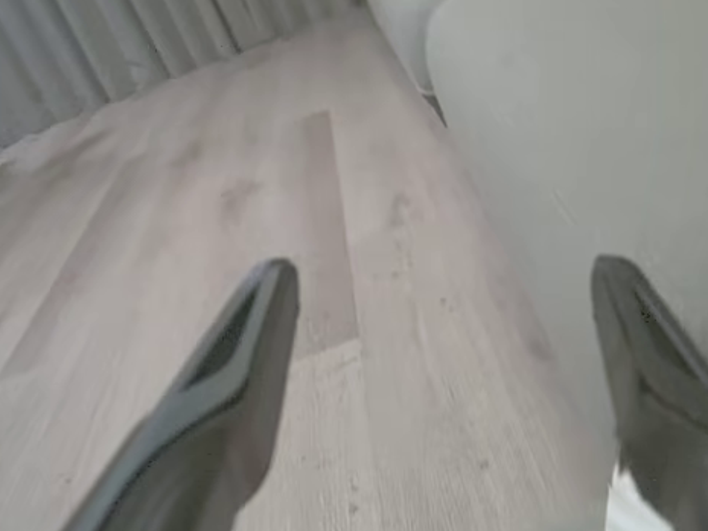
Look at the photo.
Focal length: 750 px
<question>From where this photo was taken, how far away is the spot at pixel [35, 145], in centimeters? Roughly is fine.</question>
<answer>326 centimeters, roughly.</answer>
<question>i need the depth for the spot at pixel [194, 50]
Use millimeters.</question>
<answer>The spot at pixel [194, 50] sits about 3387 millimeters away.</answer>
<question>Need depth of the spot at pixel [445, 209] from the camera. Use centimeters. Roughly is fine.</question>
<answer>139 centimeters from the camera.</answer>
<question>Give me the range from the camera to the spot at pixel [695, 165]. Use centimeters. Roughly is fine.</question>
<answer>The camera is 52 centimeters from the spot at pixel [695, 165].</answer>
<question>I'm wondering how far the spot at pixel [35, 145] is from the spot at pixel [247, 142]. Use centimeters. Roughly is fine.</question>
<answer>roughly 149 centimeters</answer>
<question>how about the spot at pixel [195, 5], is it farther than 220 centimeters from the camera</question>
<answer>yes</answer>
